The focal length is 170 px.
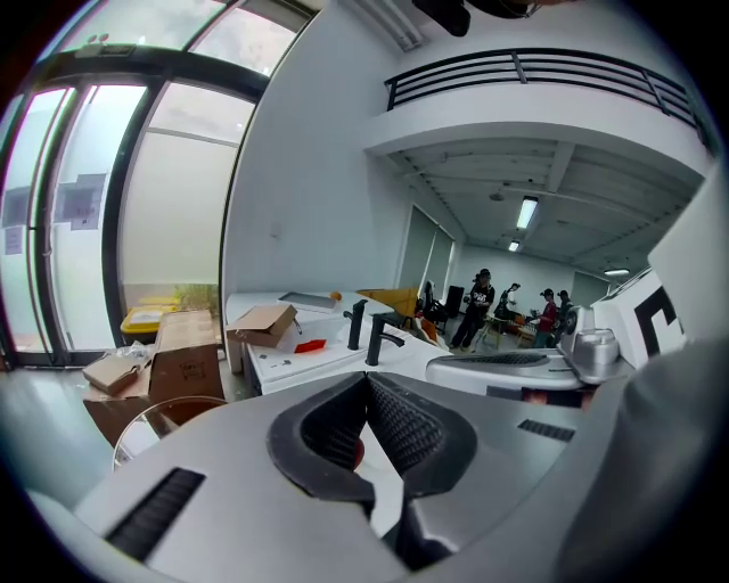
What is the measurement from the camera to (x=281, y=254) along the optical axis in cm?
137.2

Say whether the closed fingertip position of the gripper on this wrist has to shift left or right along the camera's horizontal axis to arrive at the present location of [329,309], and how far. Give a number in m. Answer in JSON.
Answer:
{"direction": "left", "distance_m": 0.231}

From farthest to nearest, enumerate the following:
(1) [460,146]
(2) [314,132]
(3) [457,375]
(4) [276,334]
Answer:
(1) [460,146]
(2) [314,132]
(4) [276,334]
(3) [457,375]

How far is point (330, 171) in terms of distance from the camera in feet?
4.906

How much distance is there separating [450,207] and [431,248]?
1087 mm

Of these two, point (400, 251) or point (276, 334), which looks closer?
point (276, 334)

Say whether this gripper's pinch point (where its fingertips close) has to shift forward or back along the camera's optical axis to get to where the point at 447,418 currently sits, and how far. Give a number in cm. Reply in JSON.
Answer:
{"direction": "back", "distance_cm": 5.7}

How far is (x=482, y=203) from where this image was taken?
2828mm

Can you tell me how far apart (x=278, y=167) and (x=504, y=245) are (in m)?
5.762

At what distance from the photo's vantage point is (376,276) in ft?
8.055

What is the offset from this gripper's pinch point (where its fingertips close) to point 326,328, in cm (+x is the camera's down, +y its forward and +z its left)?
(14.1, 71.3, 19.3)

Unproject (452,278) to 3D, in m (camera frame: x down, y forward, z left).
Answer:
(-0.350, 5.258, -2.908)

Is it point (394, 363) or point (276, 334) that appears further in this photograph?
point (394, 363)

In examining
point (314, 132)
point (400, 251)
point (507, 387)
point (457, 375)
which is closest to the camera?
point (507, 387)

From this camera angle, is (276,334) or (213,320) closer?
(276,334)

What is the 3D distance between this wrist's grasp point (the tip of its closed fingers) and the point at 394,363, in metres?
0.560

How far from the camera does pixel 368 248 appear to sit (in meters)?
2.186

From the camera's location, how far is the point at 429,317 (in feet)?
13.301

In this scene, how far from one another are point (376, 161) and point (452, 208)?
2574mm

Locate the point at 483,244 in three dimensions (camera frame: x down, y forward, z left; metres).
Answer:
(-1.390, 4.604, -3.694)

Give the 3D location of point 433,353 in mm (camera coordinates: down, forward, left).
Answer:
(293, 721, -314)

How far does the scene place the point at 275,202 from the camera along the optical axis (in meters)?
1.212

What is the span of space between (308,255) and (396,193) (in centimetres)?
172.2

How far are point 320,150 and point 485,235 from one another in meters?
5.381

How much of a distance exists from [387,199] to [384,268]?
994 mm

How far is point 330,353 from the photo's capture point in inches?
23.79

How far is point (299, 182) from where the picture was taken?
130.8cm
